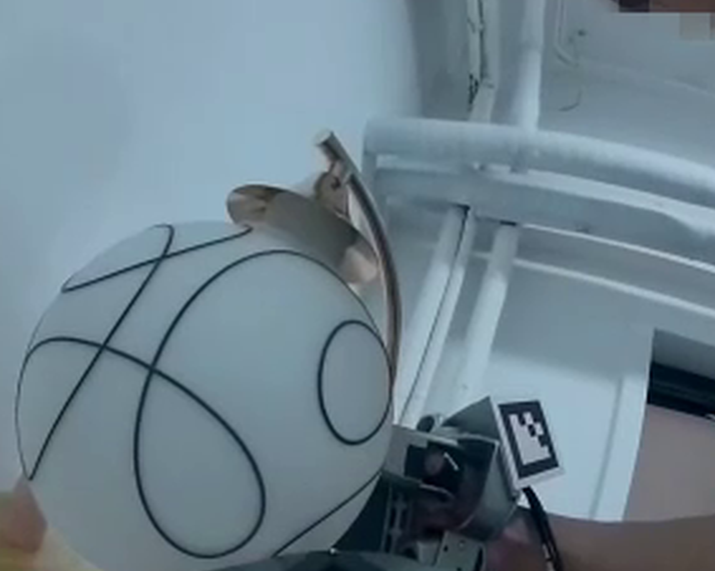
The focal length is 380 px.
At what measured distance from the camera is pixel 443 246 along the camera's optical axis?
1.41 m

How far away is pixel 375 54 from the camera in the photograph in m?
1.27

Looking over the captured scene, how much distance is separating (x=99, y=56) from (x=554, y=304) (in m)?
1.50

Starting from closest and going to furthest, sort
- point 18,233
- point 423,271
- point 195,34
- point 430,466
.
point 430,466, point 18,233, point 195,34, point 423,271

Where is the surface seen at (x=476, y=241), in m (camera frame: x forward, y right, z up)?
(1.457, 0.453, 0.174)

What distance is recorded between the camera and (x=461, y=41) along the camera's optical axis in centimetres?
194.4

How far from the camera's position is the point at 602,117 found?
169.9 centimetres

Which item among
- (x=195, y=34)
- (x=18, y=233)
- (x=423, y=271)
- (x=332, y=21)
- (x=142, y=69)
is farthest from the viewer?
(x=423, y=271)

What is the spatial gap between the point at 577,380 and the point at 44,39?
1.59 metres

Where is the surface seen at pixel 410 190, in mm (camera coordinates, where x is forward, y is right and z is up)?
(1471, 204, 364)

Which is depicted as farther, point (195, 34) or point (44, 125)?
point (195, 34)

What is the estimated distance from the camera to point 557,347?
1.31 meters

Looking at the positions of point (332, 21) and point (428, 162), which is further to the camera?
point (428, 162)

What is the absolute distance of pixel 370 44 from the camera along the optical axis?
1.21 m

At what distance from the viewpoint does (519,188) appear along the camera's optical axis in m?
1.31

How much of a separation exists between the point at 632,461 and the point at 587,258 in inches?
30.93

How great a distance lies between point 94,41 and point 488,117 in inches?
61.31

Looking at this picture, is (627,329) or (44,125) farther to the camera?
(627,329)

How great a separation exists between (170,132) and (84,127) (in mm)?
160

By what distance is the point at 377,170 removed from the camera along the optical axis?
1469 millimetres

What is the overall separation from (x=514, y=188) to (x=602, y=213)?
320 mm

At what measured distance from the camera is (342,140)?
1.15m

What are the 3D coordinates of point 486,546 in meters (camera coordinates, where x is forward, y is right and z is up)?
(0.212, 0.090, -0.169)
